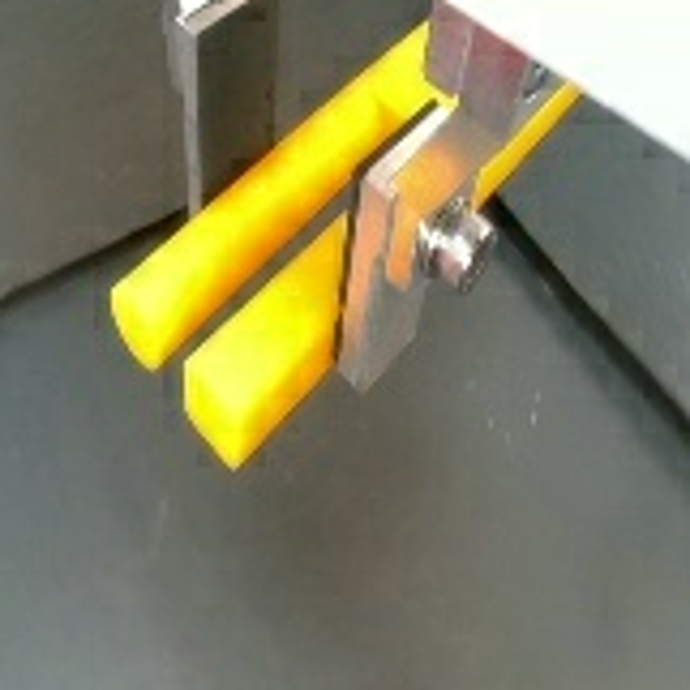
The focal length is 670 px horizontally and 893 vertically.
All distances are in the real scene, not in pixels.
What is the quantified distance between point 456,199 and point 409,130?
0.01m

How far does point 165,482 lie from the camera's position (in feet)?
0.74

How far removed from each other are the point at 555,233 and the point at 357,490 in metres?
0.12

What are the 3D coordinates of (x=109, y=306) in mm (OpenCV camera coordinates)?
(-92, -12, 255)

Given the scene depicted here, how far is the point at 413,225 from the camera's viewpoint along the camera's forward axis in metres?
0.12

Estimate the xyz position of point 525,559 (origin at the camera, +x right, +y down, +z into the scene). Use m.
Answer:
(0.060, 0.054, 0.233)

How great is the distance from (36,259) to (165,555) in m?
0.10

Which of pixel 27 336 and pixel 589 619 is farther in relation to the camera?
pixel 27 336

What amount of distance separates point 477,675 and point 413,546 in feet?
0.12

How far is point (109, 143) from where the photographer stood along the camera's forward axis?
260 millimetres

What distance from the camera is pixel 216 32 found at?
0.14 metres

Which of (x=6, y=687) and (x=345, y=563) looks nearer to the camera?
(x=6, y=687)

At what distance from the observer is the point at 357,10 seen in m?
0.31

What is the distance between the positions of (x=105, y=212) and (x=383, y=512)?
0.14 metres

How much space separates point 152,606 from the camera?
20.4cm

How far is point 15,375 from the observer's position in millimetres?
237

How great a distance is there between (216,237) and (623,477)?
177 mm

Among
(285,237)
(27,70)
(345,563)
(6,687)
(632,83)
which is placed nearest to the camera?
(632,83)

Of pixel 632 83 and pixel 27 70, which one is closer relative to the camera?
pixel 632 83

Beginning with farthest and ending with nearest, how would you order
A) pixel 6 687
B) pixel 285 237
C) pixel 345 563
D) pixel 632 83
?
pixel 345 563
pixel 6 687
pixel 285 237
pixel 632 83

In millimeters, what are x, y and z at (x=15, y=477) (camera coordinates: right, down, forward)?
(-114, 34, 218)

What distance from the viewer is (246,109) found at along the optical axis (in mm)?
152

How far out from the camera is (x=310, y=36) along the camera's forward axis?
0.30m
